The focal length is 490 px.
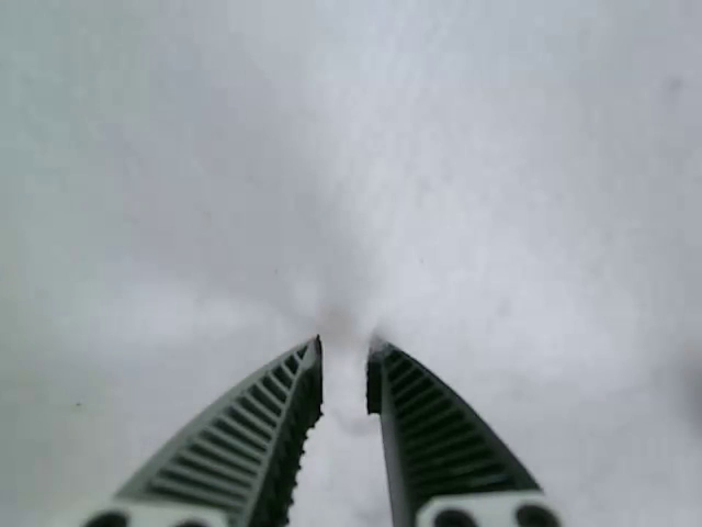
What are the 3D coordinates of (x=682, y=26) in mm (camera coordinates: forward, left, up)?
(126, -85, 61)

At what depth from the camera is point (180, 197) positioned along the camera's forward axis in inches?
5.15

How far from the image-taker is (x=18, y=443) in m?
0.142

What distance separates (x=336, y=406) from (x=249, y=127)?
8.0cm

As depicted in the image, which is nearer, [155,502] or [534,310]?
[155,502]

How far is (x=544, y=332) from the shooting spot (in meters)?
0.140

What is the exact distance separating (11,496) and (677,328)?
199mm

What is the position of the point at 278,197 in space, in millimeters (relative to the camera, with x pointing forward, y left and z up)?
(131, 19, 18)

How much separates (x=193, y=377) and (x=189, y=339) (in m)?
0.011

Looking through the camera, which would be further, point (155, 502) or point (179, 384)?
point (179, 384)

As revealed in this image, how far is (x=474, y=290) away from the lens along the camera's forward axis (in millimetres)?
137

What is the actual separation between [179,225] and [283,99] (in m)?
0.043

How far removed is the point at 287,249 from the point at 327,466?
0.065 meters

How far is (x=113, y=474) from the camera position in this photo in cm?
14.4

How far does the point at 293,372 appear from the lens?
11.5 centimetres

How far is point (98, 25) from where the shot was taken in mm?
123

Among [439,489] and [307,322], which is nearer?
[439,489]

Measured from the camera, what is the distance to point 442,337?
14.0 centimetres

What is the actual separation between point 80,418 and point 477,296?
117mm

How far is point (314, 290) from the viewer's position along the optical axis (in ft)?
0.447

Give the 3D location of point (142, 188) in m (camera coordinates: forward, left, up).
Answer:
(0.130, 0.055, 0.020)
